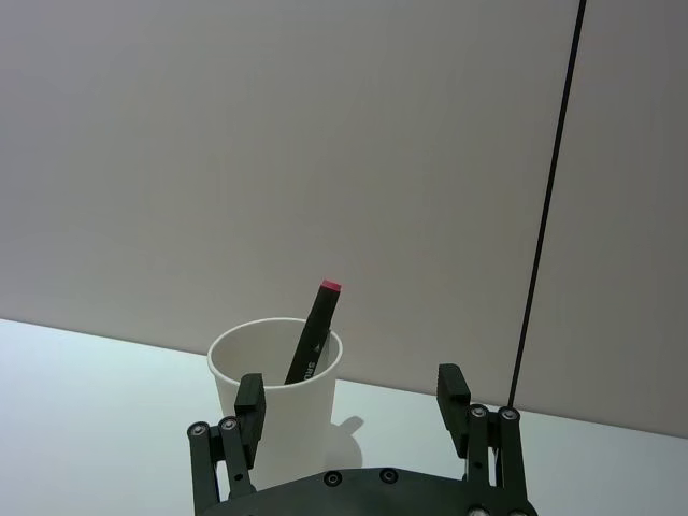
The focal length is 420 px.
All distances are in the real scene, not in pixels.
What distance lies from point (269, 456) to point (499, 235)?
23.9 centimetres

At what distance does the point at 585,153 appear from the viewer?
1.013ft

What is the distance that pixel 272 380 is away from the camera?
0.319m

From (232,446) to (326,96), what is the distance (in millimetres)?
287

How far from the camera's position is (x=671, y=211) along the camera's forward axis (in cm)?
30.5

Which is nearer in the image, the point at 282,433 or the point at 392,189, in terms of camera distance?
the point at 282,433

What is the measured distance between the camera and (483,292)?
364 millimetres

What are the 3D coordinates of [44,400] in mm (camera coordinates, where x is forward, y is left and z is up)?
(407, 288, -138)

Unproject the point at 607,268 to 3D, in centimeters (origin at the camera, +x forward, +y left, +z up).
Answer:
(33.0, -20.9, -0.8)

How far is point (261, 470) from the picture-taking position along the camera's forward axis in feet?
0.876

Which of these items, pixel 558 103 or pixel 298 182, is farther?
pixel 298 182

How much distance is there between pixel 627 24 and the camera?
27.8 cm

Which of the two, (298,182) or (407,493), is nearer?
(407,493)

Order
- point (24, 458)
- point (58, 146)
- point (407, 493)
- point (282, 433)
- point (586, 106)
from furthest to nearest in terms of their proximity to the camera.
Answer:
1. point (58, 146)
2. point (24, 458)
3. point (586, 106)
4. point (282, 433)
5. point (407, 493)

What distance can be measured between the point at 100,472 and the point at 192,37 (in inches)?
14.52

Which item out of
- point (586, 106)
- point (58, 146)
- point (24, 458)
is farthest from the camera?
point (58, 146)

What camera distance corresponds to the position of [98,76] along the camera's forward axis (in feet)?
1.299

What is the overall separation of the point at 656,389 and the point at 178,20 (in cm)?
50.9

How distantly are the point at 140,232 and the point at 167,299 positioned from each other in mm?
78

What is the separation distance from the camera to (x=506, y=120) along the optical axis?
31.7cm

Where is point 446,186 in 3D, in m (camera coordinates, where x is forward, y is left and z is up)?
(0.344, -0.085, 0.059)

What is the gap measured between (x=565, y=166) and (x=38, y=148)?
506mm

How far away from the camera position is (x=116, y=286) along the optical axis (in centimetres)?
47.7
